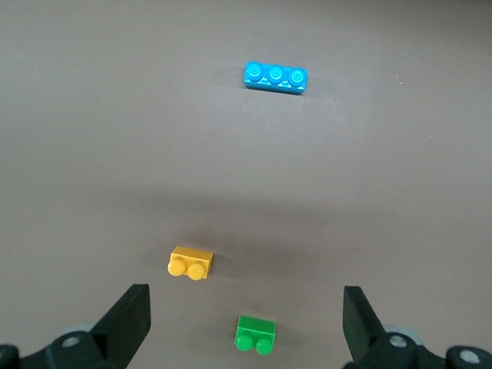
Q: Tapping the yellow block located at <190, 262> on its left side as the camera sees it: will that move the yellow block located at <190, 262> away from the blue three-stud brick located at <269, 76>?
A: No.
Q: Trimming the image from the bottom edge upward, which of the blue three-stud brick located at <269, 76> or the green brick located at <255, 332> stays visible longer?
A: The blue three-stud brick.
Q: With a dark bar growing down from the image's top, would the yellow block located at <190, 262> stay uncovered longer than the green brick located at <255, 332>?
A: No.
